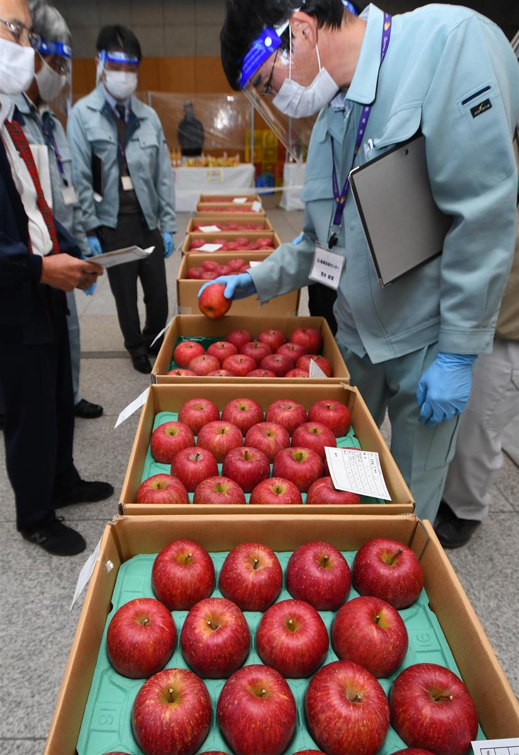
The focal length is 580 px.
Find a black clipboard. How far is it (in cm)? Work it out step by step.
Location: (399, 211)
Endpoints: (394, 147), (404, 274)
Size in the image = √((404 − 394)² + (274 − 147)²) = 127 px
Actual size ≈ 26.6 cm
Depth = focal length × actual size / size in the image = 580 × 26.6 / 127 = 121.5 cm
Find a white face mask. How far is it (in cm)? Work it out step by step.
Location: (306, 95)
Endpoints: (279, 110), (330, 76)
Size in the image = √((330 − 279)² + (110 − 76)²) = 61 px
Actual size ≈ 13.4 cm
Depth = focal length × actual size / size in the image = 580 × 13.4 / 61 = 127.4 cm
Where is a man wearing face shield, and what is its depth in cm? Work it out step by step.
Location: (124, 187)
Endpoints: (106, 27), (148, 371)
Size in the image = √((148 − 106)² + (371 − 27)²) = 347 px
Actual size ≈ 162.4 cm
Depth = focal length × actual size / size in the image = 580 × 162.4 / 347 = 271.4 cm
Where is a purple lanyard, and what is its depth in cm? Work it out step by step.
Location: (360, 135)
Endpoints: (330, 241), (389, 15)
Size in the image = √((389 − 330)² + (241 − 15)²) = 234 px
Actual size ≈ 51.2 cm
Depth = focal length × actual size / size in the image = 580 × 51.2 / 234 = 126.9 cm
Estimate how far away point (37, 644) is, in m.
1.60
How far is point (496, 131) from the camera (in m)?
1.08
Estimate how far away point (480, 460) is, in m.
1.85
